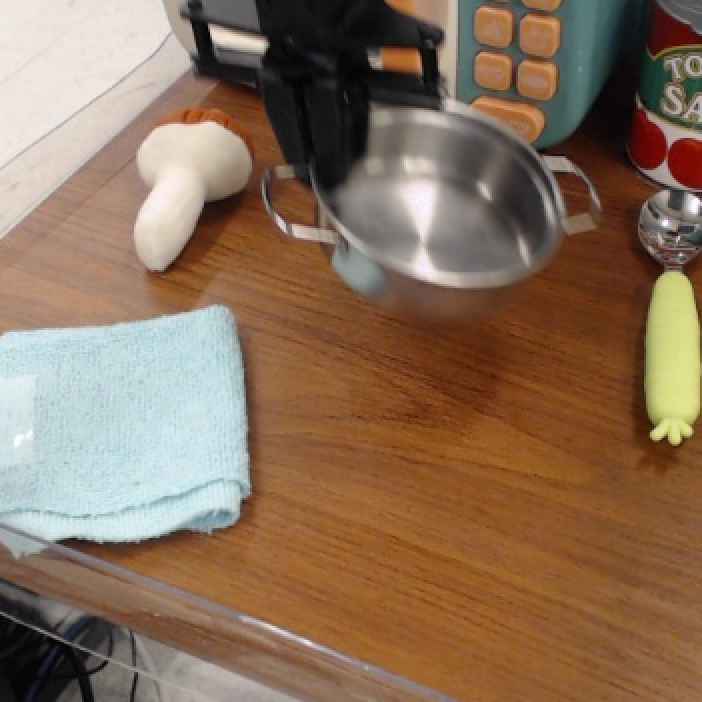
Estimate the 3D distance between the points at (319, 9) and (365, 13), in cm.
2.5
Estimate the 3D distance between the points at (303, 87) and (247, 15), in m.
0.032
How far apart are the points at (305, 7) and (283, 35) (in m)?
0.016
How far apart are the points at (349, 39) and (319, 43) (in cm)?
1.1
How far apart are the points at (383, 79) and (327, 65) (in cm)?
2.5
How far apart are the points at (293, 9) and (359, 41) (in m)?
0.025
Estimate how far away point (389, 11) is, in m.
0.435
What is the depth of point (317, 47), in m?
0.427
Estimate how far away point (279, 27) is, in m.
0.428
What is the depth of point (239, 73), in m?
0.458
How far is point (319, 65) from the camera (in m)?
0.448
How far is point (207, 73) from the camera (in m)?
0.463
